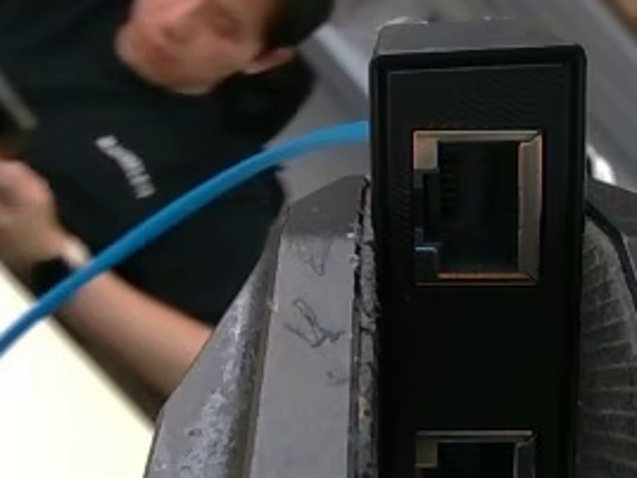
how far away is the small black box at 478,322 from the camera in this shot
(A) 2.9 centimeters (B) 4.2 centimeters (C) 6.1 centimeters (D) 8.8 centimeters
(D)
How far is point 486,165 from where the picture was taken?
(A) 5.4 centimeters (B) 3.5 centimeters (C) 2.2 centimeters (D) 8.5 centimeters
(D)
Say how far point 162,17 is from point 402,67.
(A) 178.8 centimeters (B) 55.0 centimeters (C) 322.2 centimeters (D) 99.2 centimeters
(D)
